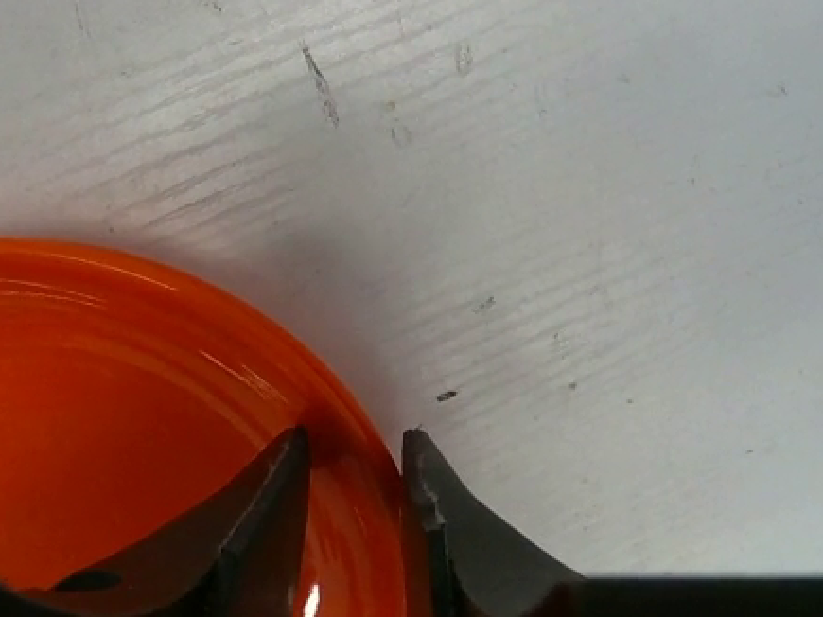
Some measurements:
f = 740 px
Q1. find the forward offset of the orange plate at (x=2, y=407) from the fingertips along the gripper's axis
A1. 0.007 m forward.

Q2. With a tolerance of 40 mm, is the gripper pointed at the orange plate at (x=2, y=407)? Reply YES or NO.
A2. NO

